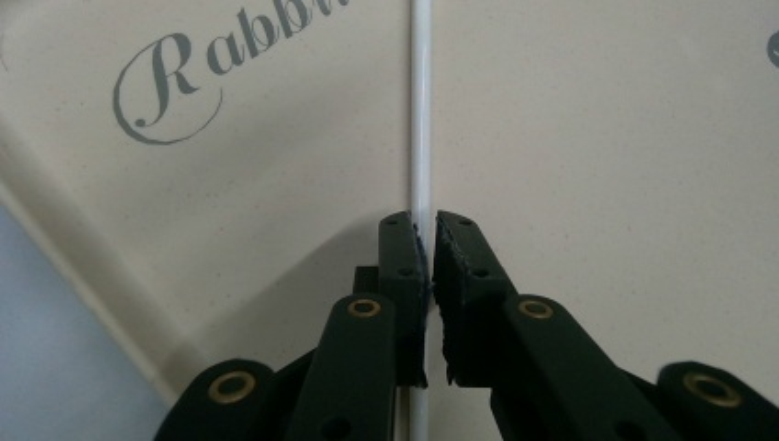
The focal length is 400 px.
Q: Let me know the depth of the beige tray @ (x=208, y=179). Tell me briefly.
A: Around 11.4 centimetres.
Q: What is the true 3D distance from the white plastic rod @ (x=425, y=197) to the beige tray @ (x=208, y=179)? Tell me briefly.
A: About 6.4 centimetres, straight-line.
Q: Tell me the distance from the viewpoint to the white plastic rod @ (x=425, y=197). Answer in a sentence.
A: That's 12.6 centimetres.
